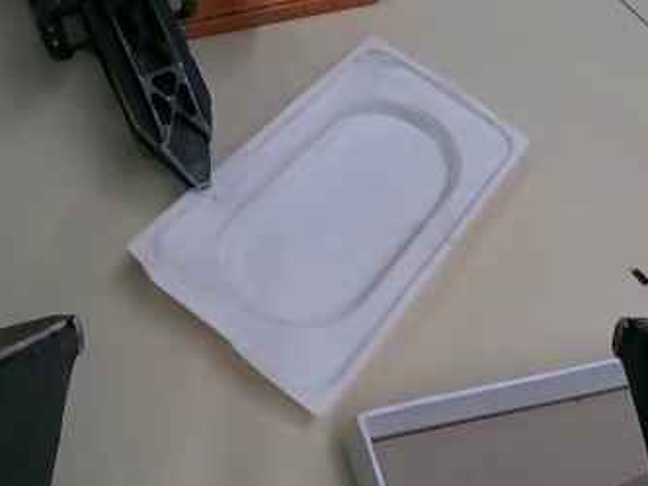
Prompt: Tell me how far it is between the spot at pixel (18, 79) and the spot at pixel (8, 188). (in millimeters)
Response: 68 mm

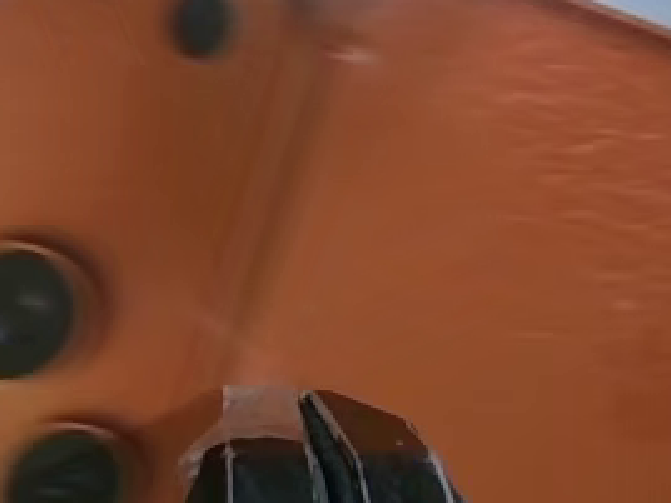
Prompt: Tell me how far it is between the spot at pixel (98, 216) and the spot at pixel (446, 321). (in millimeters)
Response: 40 mm

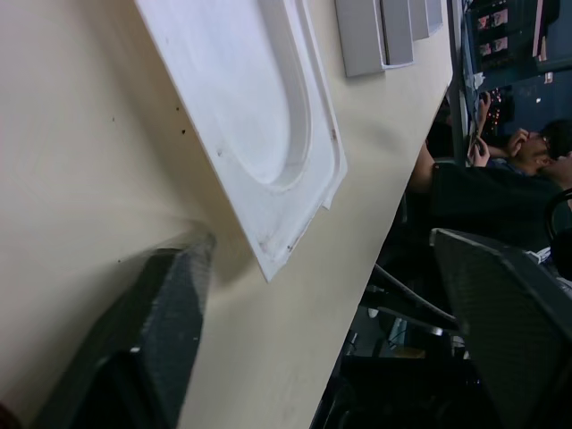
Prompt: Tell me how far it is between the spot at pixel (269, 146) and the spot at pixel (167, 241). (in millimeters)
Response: 54 mm

